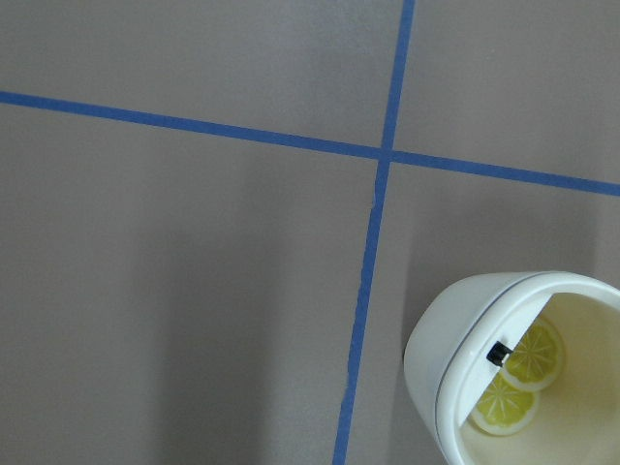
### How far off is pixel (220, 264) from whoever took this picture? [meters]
About 0.376 meters.

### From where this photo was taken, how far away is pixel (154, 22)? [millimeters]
About 388 millimeters.

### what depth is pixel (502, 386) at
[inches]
About 14.1 inches.

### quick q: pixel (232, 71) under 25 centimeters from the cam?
No.

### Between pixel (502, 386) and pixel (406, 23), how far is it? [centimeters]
About 31.3 centimeters.

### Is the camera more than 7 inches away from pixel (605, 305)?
Yes.

